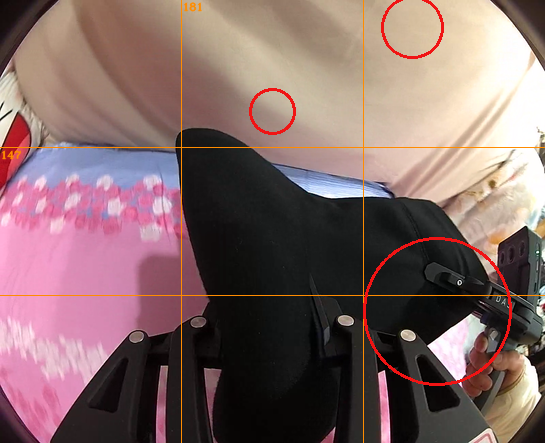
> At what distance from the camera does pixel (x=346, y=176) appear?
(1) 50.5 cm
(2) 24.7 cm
(1) 50.5 cm
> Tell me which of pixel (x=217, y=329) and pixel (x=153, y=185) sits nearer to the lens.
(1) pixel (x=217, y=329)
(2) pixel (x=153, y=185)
(1) pixel (x=217, y=329)
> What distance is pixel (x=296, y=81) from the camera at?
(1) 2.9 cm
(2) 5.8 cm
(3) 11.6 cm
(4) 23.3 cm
(4) 23.3 cm
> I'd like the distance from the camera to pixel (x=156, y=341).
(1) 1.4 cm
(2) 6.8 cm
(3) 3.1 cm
(2) 6.8 cm
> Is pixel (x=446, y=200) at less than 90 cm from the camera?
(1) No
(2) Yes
(2) Yes
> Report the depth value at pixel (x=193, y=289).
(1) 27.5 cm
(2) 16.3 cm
(1) 27.5 cm
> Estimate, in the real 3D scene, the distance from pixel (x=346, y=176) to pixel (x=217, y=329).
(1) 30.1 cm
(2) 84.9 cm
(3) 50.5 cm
(3) 50.5 cm
